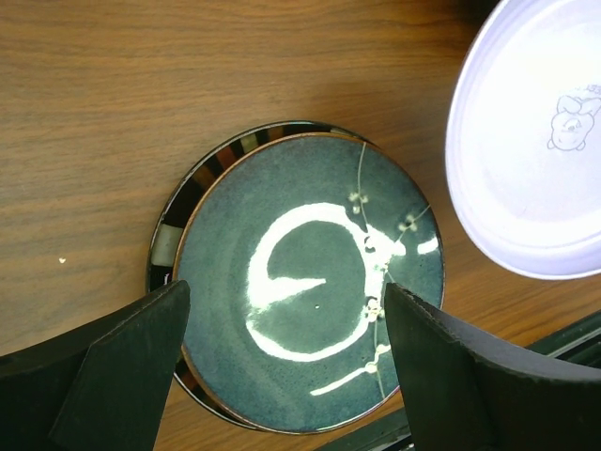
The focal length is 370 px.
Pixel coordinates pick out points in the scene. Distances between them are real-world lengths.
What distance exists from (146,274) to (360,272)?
0.154 m

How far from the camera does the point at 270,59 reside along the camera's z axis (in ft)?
0.898

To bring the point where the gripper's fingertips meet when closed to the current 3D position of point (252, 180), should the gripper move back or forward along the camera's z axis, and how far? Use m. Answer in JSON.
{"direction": "forward", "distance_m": 0.090}

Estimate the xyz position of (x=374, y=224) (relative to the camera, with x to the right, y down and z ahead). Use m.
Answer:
(0.053, -0.004, 0.289)

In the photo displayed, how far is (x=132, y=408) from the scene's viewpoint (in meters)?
0.098

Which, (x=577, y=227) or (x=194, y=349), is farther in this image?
(x=577, y=227)

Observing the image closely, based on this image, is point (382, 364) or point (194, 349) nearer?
point (194, 349)

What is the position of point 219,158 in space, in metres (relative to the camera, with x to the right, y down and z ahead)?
(-0.056, -0.045, 0.236)

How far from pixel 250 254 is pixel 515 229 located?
0.578 ft

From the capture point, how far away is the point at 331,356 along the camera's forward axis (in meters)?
0.277

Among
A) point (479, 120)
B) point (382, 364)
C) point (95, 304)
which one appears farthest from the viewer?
point (382, 364)

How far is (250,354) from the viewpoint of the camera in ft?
0.818

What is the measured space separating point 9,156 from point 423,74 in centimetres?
32.0

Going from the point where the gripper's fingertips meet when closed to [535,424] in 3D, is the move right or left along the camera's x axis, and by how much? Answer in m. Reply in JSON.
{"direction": "right", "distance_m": 0.043}

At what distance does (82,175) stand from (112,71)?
69 mm

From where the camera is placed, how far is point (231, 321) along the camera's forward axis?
0.801ft

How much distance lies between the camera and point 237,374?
24.0 cm

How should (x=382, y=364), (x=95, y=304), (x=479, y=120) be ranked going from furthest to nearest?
1. (x=382, y=364)
2. (x=95, y=304)
3. (x=479, y=120)

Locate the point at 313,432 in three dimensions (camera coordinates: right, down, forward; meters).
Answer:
(0.005, 0.143, 0.255)

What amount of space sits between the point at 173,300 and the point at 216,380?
124 mm

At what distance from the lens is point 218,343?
0.236 meters

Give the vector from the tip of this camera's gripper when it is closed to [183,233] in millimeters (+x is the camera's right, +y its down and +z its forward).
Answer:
(-65, -21, 69)

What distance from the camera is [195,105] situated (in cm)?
25.3

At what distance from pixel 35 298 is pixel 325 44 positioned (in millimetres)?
270

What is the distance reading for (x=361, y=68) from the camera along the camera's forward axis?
30.5 cm

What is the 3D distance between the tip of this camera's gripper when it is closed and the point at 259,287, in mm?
110

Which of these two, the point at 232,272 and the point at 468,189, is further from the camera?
the point at 232,272
